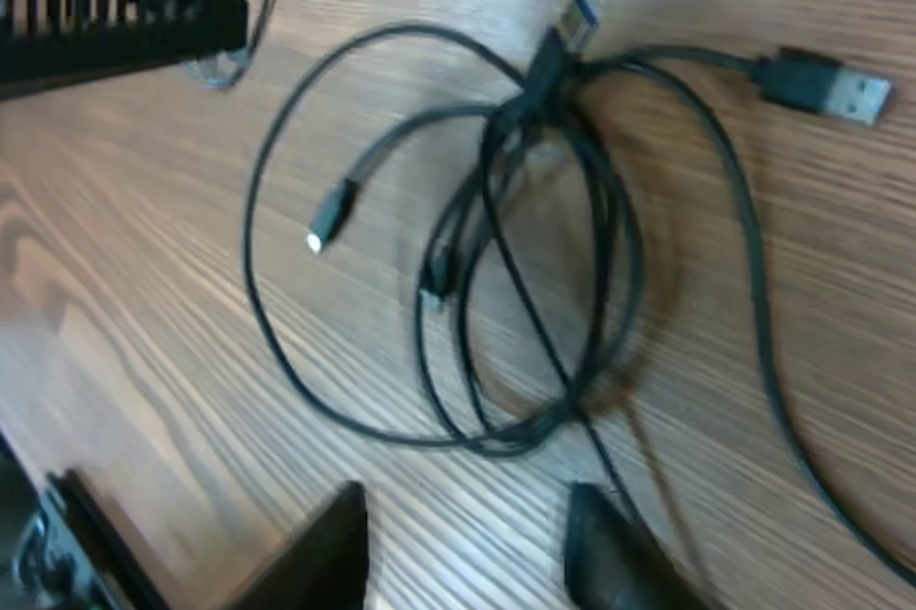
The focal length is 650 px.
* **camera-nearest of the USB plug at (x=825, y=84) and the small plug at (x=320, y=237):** USB plug
